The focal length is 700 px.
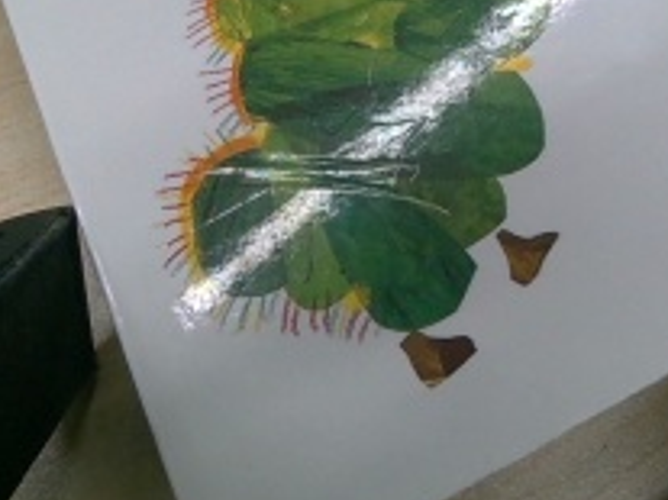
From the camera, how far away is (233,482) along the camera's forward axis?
0.242 feet

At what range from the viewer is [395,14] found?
8.1cm

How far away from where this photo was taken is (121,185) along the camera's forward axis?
8.5 cm

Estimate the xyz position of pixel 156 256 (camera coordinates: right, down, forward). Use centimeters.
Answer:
(-2.0, 0.1, 8.1)

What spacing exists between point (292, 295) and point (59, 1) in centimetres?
5.4

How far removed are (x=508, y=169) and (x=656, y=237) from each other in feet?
0.054

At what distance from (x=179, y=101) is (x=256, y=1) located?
0.62 inches

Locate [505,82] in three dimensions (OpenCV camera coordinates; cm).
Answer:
(1.9, -1.9, 7.6)

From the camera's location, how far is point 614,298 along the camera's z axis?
6.9 cm

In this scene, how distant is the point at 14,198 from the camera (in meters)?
0.112

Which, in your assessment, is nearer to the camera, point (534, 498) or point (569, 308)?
point (569, 308)

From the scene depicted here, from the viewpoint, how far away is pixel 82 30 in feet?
0.303

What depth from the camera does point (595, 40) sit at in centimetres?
7.5

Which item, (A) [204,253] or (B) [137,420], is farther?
(B) [137,420]

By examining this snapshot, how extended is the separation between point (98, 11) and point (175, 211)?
3.2 cm

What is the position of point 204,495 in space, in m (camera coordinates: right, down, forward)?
(-0.013, 0.025, 0.074)

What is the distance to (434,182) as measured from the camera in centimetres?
7.5

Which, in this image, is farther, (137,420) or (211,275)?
(137,420)

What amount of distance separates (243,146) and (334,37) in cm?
1.7

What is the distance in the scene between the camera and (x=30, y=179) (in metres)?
0.113

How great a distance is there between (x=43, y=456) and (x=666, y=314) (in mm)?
80
